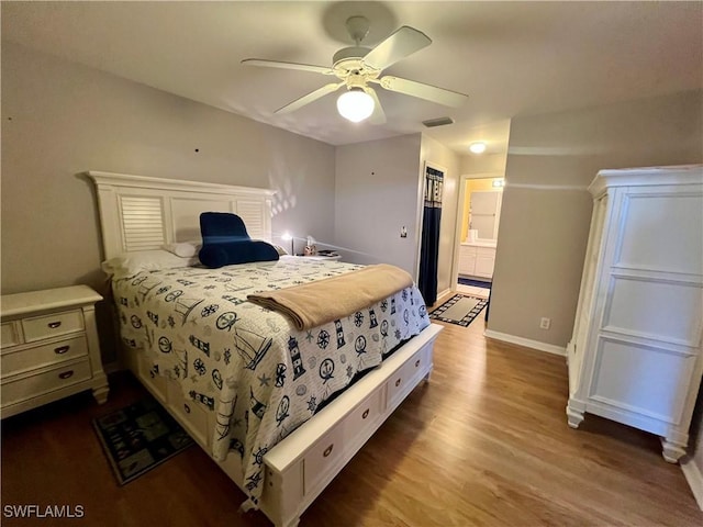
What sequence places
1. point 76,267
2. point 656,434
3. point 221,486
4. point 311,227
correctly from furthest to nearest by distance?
point 311,227, point 76,267, point 656,434, point 221,486

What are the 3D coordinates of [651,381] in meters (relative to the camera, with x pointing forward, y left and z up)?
(1.67, -1.76, -0.69)

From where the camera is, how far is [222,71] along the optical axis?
82.5 inches

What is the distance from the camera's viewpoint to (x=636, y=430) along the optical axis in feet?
6.15

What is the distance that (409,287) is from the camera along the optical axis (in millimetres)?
2193

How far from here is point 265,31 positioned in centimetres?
162

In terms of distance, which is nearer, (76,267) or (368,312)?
(368,312)

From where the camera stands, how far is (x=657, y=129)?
7.43 ft

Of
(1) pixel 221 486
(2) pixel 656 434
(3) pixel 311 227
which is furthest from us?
(3) pixel 311 227

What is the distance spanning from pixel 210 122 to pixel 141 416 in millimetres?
2540

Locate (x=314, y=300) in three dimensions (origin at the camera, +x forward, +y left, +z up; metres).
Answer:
(1.40, 0.18, -0.18)

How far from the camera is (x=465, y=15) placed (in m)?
1.44

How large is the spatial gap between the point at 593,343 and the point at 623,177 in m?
1.01

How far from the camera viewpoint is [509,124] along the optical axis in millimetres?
2996

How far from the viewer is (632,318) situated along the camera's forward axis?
5.53 ft

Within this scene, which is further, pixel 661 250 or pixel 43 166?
pixel 43 166

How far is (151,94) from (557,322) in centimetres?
423

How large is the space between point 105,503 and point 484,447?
1974mm

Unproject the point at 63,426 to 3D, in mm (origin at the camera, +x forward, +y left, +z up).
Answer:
(1758, 1777, -1005)

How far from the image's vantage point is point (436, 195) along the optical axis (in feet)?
13.0

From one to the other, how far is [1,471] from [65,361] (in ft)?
1.85

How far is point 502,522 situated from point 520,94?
283 cm

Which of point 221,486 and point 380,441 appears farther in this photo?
point 380,441
